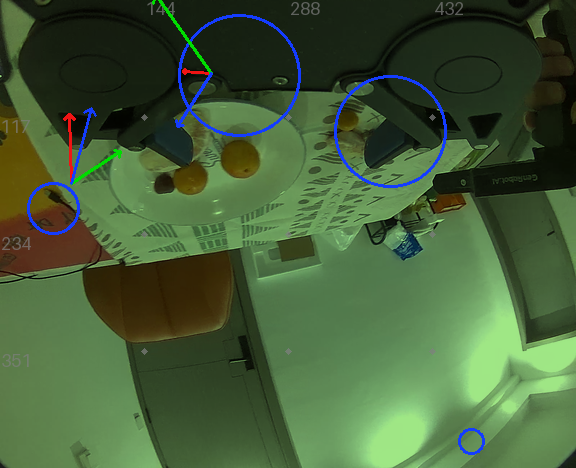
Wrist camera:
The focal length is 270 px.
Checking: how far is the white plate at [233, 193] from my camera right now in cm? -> Around 34.4 centimetres.
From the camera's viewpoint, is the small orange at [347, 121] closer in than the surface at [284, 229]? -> Yes.
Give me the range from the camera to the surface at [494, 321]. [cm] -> Around 196.1 centimetres.
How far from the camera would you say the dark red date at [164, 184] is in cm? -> Around 27.7 centimetres.
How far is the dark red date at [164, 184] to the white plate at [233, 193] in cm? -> Around 9.6 centimetres.
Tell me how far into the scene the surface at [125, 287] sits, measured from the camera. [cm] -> Around 72.2 centimetres.
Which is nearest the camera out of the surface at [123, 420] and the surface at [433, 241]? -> The surface at [123, 420].
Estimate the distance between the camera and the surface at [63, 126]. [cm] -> Around 6.1 centimetres.
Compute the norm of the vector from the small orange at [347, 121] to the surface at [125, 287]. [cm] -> Around 77.1 centimetres.
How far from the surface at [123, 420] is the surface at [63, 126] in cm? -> Around 160.2 centimetres.
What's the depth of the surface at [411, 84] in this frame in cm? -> Around 5.0 centimetres.
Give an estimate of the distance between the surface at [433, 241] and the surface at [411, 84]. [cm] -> Around 252.5 centimetres.
